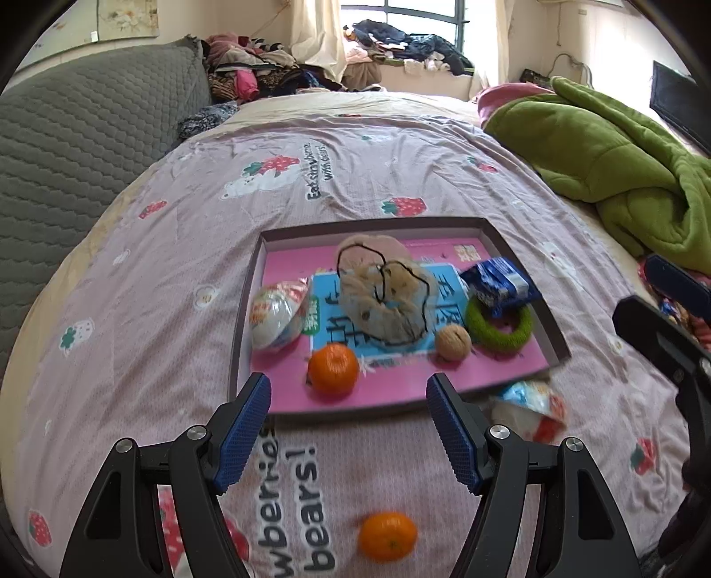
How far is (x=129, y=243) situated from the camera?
0.359 metres

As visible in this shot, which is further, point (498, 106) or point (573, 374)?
point (498, 106)

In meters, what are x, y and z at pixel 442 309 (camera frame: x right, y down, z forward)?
(0.093, 0.005, 0.270)

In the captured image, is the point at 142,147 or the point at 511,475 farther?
the point at 142,147

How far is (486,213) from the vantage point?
390mm

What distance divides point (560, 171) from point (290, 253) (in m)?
0.663

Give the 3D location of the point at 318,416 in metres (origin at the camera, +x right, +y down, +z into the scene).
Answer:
(-0.024, 0.081, 0.187)

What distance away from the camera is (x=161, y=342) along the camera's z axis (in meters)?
0.242

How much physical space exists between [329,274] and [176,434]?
232 mm

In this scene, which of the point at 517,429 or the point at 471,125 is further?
the point at 471,125

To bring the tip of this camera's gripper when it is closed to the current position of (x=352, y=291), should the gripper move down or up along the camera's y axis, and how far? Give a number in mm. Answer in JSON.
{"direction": "up", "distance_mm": 47}

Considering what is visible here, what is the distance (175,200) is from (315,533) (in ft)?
1.871

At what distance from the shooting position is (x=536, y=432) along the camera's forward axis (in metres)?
0.148

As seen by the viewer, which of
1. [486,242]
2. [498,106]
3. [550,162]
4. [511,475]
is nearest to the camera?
[511,475]

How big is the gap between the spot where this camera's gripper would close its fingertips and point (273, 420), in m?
0.106

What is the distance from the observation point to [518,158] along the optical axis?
21.78 inches

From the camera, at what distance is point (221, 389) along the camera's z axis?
0.221 meters

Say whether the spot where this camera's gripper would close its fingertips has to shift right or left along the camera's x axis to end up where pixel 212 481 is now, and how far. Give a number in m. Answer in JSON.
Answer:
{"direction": "left", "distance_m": 0.038}

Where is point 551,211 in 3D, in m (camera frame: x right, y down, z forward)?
(0.378, -0.177, 0.396)

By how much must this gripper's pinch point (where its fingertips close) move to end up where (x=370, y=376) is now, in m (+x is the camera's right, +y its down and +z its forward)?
(0.016, 0.026, 0.095)

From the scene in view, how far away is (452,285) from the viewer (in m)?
0.290

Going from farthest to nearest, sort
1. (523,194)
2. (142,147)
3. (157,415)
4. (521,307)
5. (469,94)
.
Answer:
(469,94) > (142,147) > (523,194) > (521,307) > (157,415)

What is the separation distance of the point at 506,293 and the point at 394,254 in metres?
0.111

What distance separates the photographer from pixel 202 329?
0.842 feet

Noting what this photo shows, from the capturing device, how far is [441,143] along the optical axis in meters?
0.555

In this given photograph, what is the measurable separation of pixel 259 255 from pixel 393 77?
8.801 ft

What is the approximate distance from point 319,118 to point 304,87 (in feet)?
3.733
